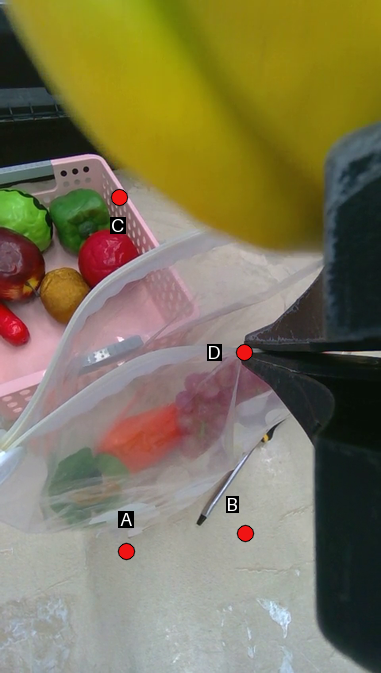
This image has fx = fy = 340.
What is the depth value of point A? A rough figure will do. I'd say 11 inches.
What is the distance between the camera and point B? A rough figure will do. 12 inches from the camera.
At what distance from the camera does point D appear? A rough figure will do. That's 5 inches.
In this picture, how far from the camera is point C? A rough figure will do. Somewhere near 17 inches.
